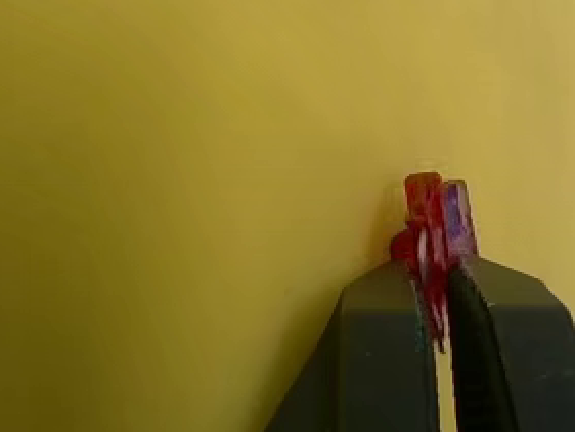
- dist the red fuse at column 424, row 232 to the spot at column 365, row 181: 1.4 cm
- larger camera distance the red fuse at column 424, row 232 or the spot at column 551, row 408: the red fuse at column 424, row 232
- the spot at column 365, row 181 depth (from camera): 11.6 cm
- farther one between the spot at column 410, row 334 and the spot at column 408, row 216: the spot at column 408, row 216
